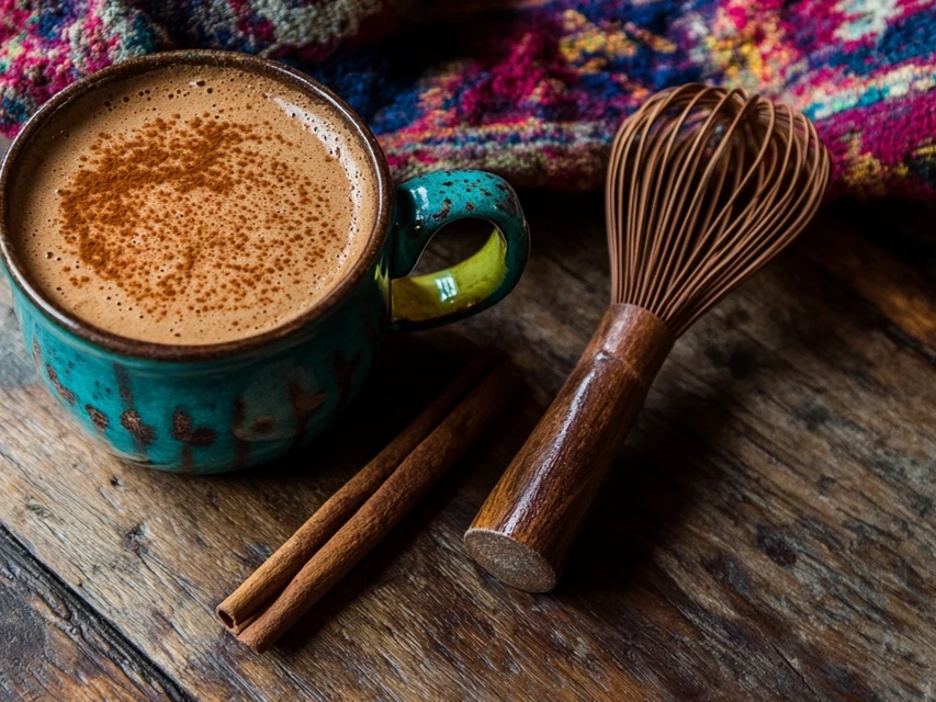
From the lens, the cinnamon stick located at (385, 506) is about 402 millimeters away.
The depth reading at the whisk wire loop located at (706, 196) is 447 millimeters.
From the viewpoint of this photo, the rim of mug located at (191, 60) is 398 millimeters away.
